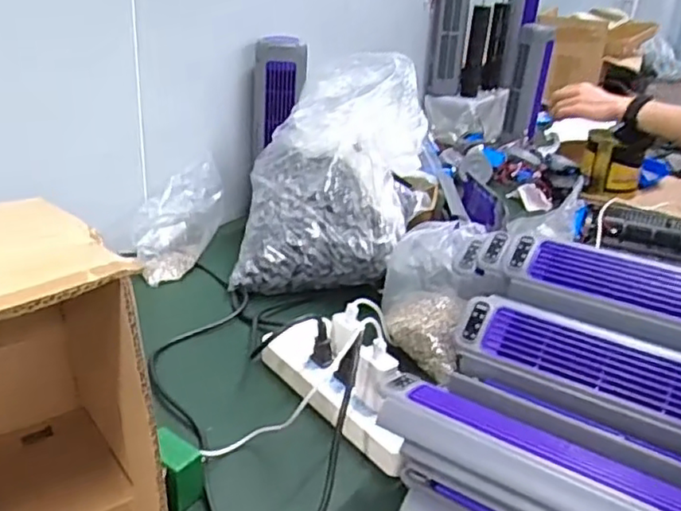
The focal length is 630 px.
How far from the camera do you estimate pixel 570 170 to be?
1428mm

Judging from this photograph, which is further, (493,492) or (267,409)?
(267,409)

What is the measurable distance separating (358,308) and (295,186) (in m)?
0.268

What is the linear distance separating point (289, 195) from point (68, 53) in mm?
386

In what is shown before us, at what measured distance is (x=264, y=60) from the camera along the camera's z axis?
3.433 ft

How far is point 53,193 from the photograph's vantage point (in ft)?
3.003

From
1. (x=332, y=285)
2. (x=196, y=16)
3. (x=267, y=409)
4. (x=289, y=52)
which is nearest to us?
(x=267, y=409)

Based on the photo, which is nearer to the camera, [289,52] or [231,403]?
[231,403]

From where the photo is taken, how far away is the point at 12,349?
59.4 centimetres

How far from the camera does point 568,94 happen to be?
131.0 centimetres

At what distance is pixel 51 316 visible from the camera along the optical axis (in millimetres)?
608

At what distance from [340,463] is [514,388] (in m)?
0.184

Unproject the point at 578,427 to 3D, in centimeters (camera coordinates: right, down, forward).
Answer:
(18.7, 13.5, 51.2)

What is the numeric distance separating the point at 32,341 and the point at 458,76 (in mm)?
1337

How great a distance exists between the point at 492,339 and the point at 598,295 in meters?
0.111

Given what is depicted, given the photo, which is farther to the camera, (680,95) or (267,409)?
(680,95)

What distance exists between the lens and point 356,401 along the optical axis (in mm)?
649

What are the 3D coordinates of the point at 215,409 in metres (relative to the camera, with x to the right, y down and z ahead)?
(-0.134, 0.164, 0.668)

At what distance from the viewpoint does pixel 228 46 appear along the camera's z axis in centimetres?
156.3

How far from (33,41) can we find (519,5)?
4.196 feet

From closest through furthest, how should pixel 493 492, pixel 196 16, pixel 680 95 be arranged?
pixel 493 492, pixel 196 16, pixel 680 95

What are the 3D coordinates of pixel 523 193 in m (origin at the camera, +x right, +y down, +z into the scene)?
(0.371, -0.125, 1.312)

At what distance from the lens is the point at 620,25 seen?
2.172 meters
